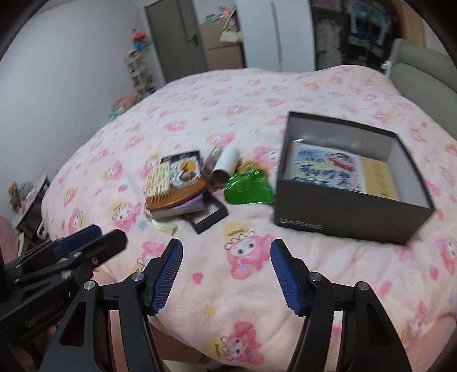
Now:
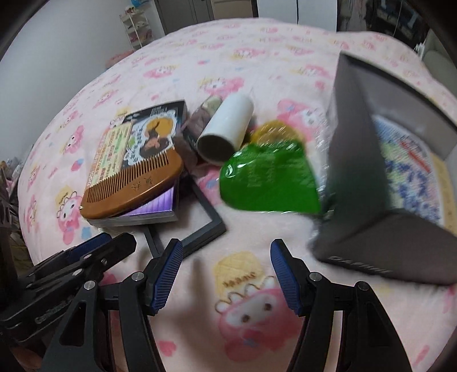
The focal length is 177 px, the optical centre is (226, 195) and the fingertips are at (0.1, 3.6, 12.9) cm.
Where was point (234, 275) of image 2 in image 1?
[233, 230]
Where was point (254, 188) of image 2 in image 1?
[240, 192]
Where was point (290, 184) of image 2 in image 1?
[257, 189]
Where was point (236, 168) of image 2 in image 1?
[230, 184]
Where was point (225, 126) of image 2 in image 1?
[225, 165]
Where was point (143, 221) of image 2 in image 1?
[184, 211]
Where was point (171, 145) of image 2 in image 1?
[198, 175]
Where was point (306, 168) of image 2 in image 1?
[265, 181]
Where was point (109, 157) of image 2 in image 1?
[159, 181]
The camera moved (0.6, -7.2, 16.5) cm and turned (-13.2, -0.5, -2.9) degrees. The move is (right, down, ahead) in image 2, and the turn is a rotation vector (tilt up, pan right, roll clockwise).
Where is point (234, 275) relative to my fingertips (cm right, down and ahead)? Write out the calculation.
Same point in image 1: (233, 230)
Lens distortion: small
Corrected for the turn = (233, 230) rotated by (13.2, 0.5, 2.9) degrees = (234, 189)
Shift in y = 189 - 275 = -86 px
Pixels from centre = 189 - 195 = -6 px
Depth = (focal length * move down - pixels from centre * move ahead) / shift = (177 * (-7.2) - (-6) * 16.5) / (-86) = (-1274.4 - (-99)) / (-86) = -1175.4 / (-86) = 13.7 cm
Right of the camera ≈ 0.7 cm
Down from the camera ≈ 6.6 cm
Offset = (right, down, depth) - fingertips = (0.7, 6.6, 13.7) - (0.1, 3.6, 12.9) = (0.6, 3.0, 0.8) cm
Would the fingertips close on that exact spot? no
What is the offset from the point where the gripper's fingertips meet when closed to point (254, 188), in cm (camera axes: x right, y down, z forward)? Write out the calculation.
Same point in image 1: (240, 192)
Lens distortion: small
Corrected for the turn = (240, 192) rotated by (13.2, 0.5, 2.9) degrees = (243, 151)
Shift in y = 151 - 188 = -37 px
Pixels from centre = 151 - 195 = -44 px
Depth = (focal length * move down - pixels from centre * move ahead) / shift = (177 * (-7.2) - (-44) * 16.5) / (-37) = (-1274.4 - (-726)) / (-37) = -548.4 / (-37) = 14.8 cm
Right of the camera = (x - centre x) * depth / focal length = (254 - 226) * 14.8 / 177 = 2.3 cm
Down from the camera = (y - centre y) * depth / focal length = (188 - 195) * 14.8 / 177 = -0.6 cm
Offset = (right, down, depth) - fingertips = (2.3, -0.6, 14.8) - (0.1, 3.6, 12.9) = (2.2, -4.2, 1.9) cm
Would the fingertips close on that exact spot? no
